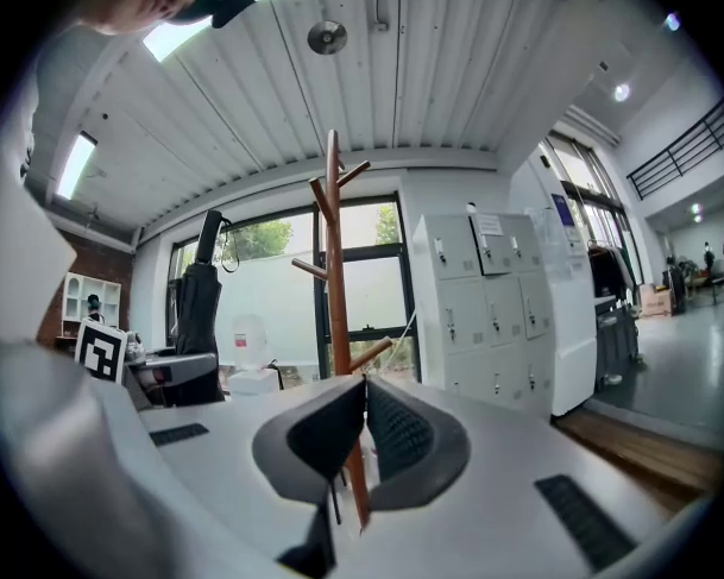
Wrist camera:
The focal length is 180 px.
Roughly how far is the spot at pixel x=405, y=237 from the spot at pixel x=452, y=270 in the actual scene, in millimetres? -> 844
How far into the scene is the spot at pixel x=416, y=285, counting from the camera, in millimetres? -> 1458
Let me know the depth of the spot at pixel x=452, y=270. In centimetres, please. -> 98.5
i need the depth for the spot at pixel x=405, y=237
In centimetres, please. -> 171.5
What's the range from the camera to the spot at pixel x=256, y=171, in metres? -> 1.611
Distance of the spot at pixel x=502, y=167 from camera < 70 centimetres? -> no
